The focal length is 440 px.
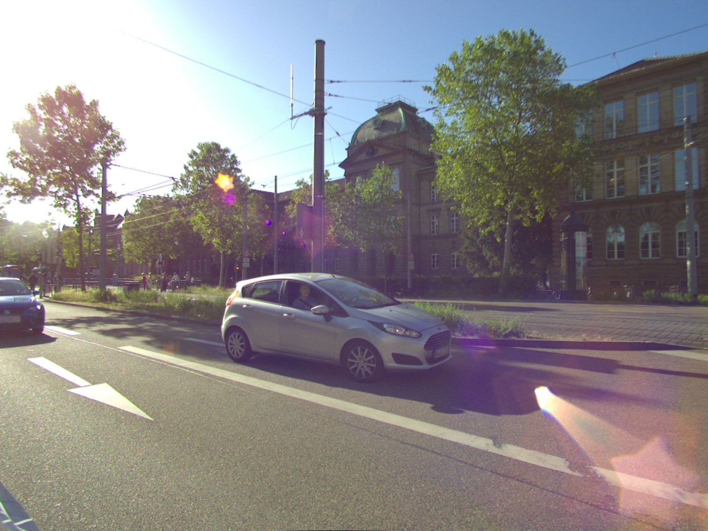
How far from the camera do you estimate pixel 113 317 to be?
633 inches

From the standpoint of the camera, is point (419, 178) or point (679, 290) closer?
point (679, 290)

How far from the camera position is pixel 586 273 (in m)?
26.6

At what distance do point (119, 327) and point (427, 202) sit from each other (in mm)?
54266

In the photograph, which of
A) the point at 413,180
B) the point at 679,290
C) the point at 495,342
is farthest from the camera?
the point at 413,180

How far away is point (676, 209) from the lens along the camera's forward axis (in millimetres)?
32032

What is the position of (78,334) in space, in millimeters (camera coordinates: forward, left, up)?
(11363, 7245, -1768)

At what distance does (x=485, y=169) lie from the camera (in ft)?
95.5

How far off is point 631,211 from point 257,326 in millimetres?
35348

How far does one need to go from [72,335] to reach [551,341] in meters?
11.4

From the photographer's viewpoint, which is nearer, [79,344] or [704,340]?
[704,340]

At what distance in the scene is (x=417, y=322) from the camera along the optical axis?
629 cm

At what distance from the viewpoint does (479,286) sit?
3135 cm

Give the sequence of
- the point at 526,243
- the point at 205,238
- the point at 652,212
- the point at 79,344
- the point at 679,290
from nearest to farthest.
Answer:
the point at 79,344 → the point at 679,290 → the point at 652,212 → the point at 526,243 → the point at 205,238

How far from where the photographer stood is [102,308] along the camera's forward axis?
19699mm

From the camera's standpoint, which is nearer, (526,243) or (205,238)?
(526,243)

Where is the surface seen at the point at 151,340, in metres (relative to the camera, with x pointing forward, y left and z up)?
(10.08, 4.71, -1.69)

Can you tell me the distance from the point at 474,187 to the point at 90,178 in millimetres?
25943

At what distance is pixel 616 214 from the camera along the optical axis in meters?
34.4

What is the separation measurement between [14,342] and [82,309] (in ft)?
33.4

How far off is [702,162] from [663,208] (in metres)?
3.65

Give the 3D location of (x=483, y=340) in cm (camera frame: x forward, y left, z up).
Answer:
(865, -250, -140)

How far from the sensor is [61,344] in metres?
9.77
